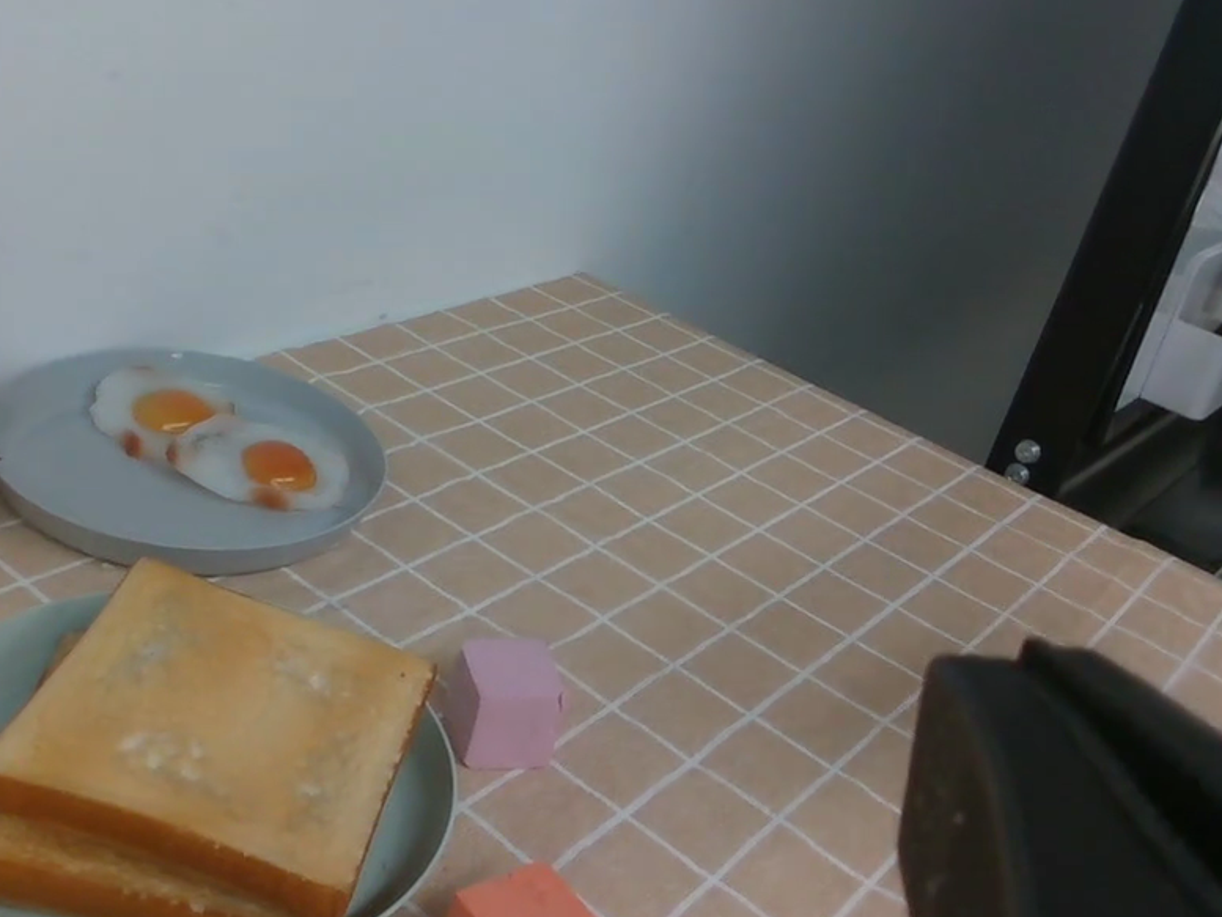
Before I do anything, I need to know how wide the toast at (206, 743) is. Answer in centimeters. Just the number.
11.3
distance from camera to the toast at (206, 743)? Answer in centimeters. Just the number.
44.6
